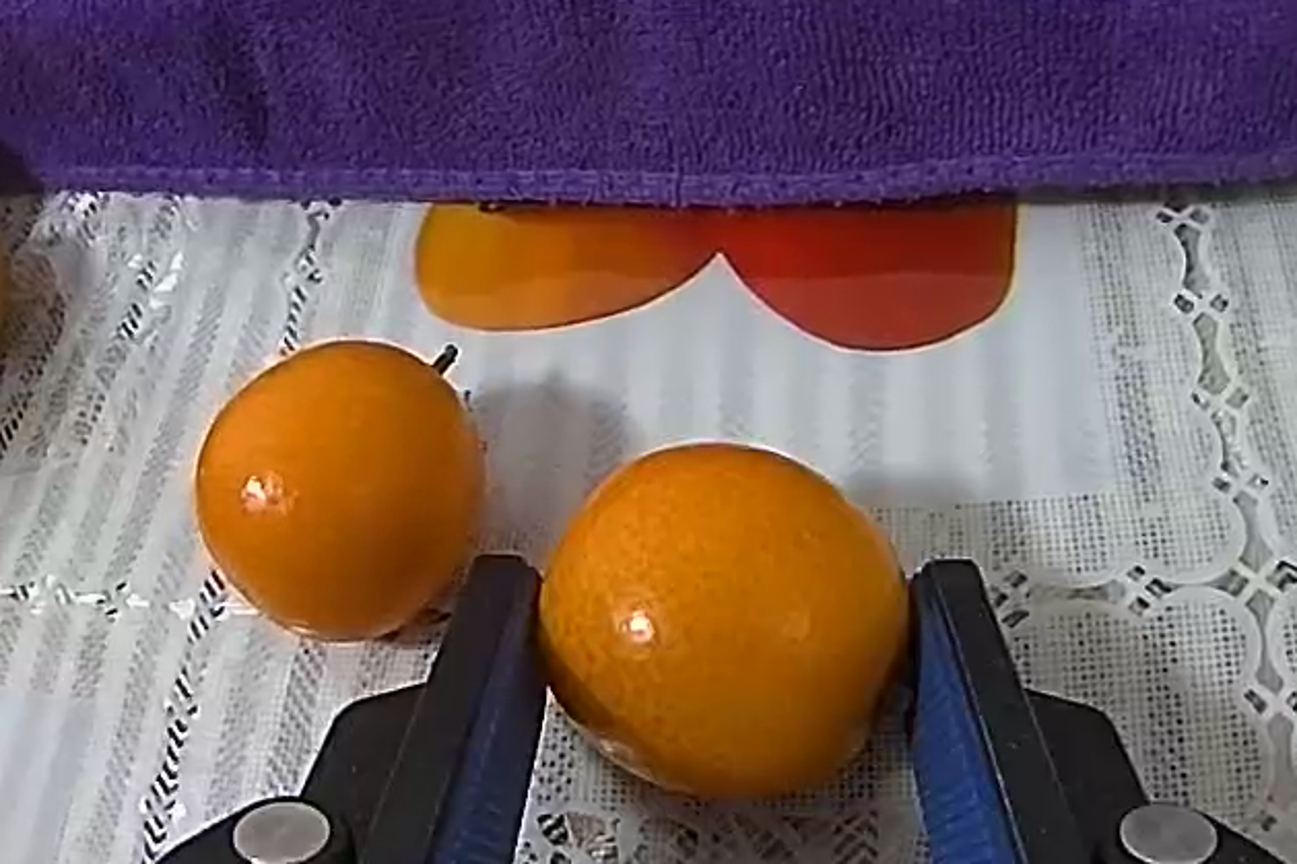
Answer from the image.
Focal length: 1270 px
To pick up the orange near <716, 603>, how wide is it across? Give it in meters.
0.032
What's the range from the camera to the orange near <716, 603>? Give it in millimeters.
104
